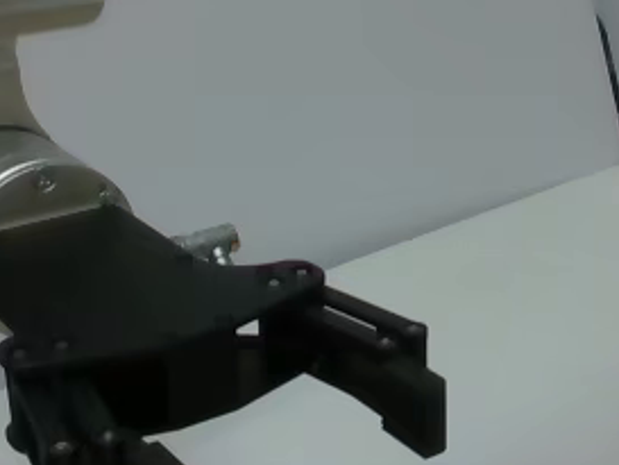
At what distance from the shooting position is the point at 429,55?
90.8 centimetres

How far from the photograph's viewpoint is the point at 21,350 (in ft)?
1.252

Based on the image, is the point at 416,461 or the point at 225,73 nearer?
the point at 416,461

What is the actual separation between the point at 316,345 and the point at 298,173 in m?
0.498

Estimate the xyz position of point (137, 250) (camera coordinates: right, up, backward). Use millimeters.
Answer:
(-52, -5, -419)

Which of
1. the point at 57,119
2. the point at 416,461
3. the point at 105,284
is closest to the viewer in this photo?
the point at 105,284

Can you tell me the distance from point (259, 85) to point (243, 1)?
0.054 metres

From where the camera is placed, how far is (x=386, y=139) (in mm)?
913

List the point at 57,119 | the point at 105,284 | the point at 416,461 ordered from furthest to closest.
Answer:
the point at 57,119 → the point at 416,461 → the point at 105,284

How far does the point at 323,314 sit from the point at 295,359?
1.6 centimetres

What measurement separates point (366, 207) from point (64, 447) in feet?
1.877

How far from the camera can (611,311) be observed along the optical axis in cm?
70.9

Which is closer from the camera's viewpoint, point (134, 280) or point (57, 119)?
point (134, 280)

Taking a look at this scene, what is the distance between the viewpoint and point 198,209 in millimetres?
893

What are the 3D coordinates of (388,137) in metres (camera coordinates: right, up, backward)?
(0.053, 0.064, -0.913)

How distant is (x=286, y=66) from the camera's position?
2.907ft

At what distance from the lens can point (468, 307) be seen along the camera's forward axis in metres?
0.768

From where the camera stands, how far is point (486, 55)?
0.918 m

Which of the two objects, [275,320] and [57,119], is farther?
[57,119]

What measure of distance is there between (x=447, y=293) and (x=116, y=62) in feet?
0.830

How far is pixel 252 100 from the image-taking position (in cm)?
88.5

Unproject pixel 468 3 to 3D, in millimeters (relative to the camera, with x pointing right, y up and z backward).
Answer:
(106, 152, -907)

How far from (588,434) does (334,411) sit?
0.144 metres
